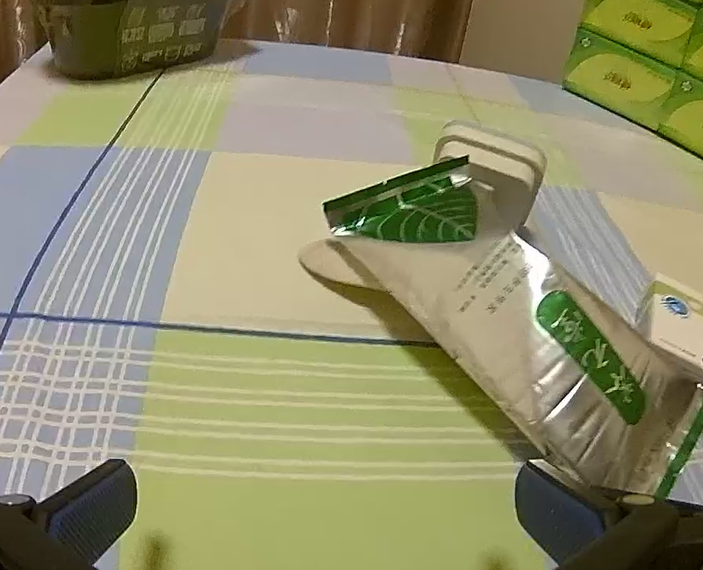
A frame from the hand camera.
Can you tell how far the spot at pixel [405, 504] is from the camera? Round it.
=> 19 centimetres
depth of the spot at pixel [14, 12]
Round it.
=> 113 centimetres
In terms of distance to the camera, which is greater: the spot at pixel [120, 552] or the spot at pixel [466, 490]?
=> the spot at pixel [466, 490]
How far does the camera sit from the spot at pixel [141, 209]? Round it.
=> 31 centimetres
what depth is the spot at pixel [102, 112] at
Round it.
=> 40 centimetres
